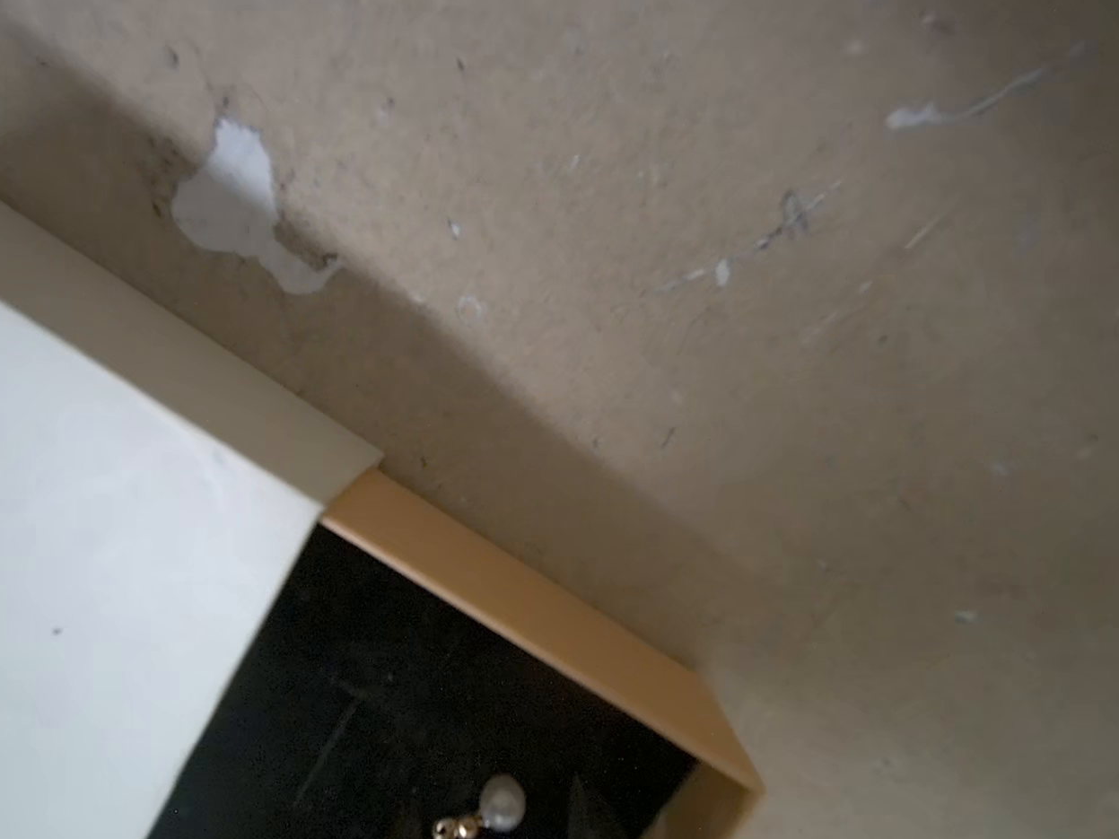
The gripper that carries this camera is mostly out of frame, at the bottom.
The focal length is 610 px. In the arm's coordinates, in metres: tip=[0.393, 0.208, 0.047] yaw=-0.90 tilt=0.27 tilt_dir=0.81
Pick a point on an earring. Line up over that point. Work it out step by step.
Earring: at (498, 815)
Spot straight below the gripper: (497, 787)
Gap right in the image ≈ 0.000 m
Gap up in the image ≈ -0.004 m
Image right, in the arm's axes = (cos(yaw), sin(yaw)) = (cos(-0.90), sin(-0.90)) = (0.622, -0.783)
Image up, in the arm's axes = (-sin(yaw), cos(yaw)) = (0.783, 0.622)
Move = gap right × image right + gap up × image up = 0.000 × (0.622, -0.783) + (-0.004) × (0.783, 0.622) = (-0.003, -0.002) m
Target = tip + move = (0.393, 0.208) + (-0.003, -0.002) = (0.390, 0.206) m
Distance to move = √((-0.003)² + (-0.002)²) = 0.004 m
Lined up before moving (within 0.02 m)? 0.004 < 0.02, so yes
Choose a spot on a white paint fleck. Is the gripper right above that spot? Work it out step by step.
White paint fleck: at (222, 202)
Spot straight below the gripper: (497, 787)
Gap right in the image ≈ -0.050 m
Gap up in the image ≈ 0.093 m
Image right, in the arm's axes = (cos(yaw), sin(yaw)) = (cos(-0.90), sin(-0.90)) = (0.622, -0.783)
Image up, in the arm's axes = (-sin(yaw), cos(yaw)) = (0.783, 0.622)
Move = gap right × image right + gap up × image up = -0.050 × (0.622, -0.783) + 0.093 × (0.783, 0.622) = (0.042, 0.097) m
Target = tip + move = (0.393, 0.208) + (0.042, 0.097) = (0.435, 0.305) m
Distance to move = √(0.042² + 0.097²) = 0.106 m
Lined up (within 0.02 m)? 0.106 ≥ 0.02, so no
